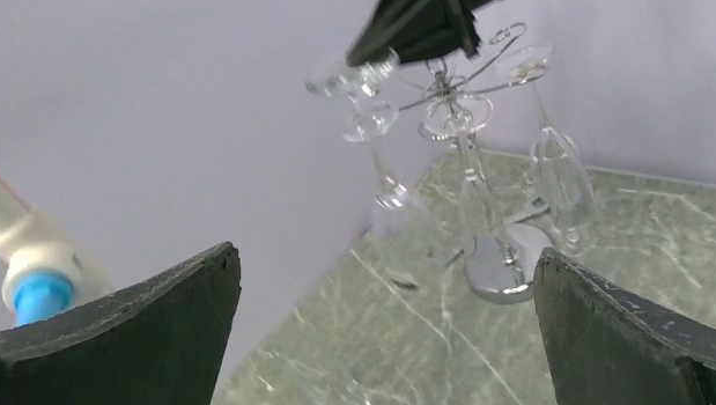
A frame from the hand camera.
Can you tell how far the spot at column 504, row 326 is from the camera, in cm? about 68.0 cm
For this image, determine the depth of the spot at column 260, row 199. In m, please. about 0.829 m
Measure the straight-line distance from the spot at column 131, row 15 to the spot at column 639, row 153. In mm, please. about 795 mm
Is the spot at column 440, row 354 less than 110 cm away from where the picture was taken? yes
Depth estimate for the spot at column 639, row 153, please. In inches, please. about 31.7 in
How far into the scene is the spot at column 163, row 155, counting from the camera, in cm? about 72.0 cm
